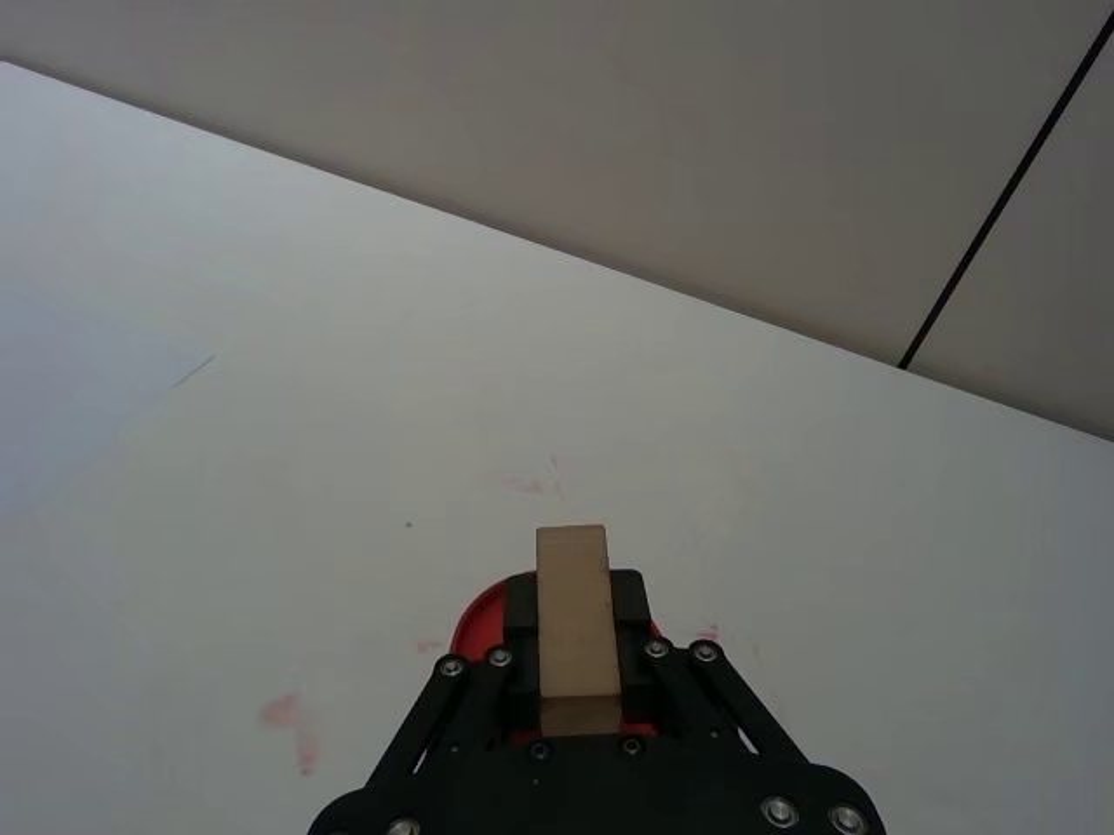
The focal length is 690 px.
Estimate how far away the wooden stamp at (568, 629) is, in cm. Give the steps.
True size ≈ 1.7 cm
Endpoints: (538, 631), (615, 628)
Size in pixels = √((615 - 538)² + (631 - 628)²) = 77 px
Depth = focal length · true size / size in pixels = 690 · 1.7 / 77 = 15.2 cm
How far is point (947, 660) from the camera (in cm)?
25.4
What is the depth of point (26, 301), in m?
0.286
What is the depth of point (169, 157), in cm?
39.5
